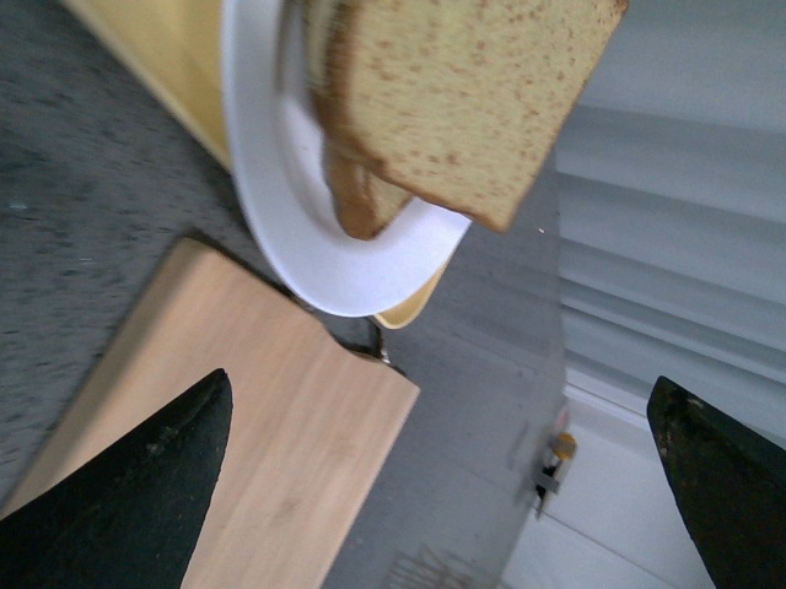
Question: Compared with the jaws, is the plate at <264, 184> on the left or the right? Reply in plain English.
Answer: Left, that's it.

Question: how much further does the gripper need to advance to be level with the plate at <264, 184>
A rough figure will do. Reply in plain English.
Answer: 65 millimetres more.

